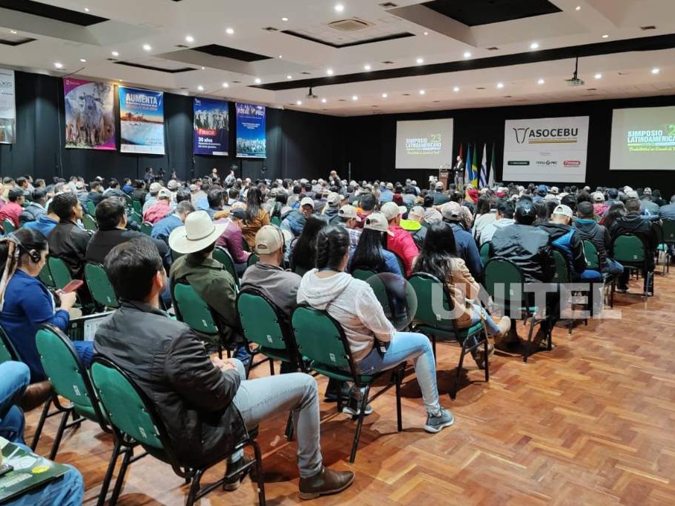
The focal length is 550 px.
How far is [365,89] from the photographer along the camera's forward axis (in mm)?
17449

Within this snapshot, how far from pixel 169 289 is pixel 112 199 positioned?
93cm

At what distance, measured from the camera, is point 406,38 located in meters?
11.8

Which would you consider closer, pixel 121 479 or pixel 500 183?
pixel 121 479

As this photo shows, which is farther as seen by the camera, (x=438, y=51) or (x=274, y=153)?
(x=274, y=153)

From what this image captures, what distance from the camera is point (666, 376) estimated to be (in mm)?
4039

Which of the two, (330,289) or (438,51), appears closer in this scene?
(330,289)

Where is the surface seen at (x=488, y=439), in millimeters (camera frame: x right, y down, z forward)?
(860, 1061, 3096)

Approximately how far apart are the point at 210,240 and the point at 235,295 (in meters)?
0.38

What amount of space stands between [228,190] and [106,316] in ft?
24.3

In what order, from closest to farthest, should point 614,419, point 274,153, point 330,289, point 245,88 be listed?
point 330,289 → point 614,419 → point 245,88 → point 274,153

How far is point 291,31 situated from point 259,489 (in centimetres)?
1094

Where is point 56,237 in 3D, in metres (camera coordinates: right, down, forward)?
(-2.42, -0.13, 4.81)

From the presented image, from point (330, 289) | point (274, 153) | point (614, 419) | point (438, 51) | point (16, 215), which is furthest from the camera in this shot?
point (274, 153)

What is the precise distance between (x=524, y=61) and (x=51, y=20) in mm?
10554

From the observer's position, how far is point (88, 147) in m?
16.6

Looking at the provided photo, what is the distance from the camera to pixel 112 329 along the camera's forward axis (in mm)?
2021

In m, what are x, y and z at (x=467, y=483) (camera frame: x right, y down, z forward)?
(0.63, 1.12, 2.65)

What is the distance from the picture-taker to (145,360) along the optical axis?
192 cm

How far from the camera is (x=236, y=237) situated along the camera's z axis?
5.34 m

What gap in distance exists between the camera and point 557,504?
2.48m

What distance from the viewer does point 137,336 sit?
1.94m

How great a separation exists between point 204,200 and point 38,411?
5838 millimetres
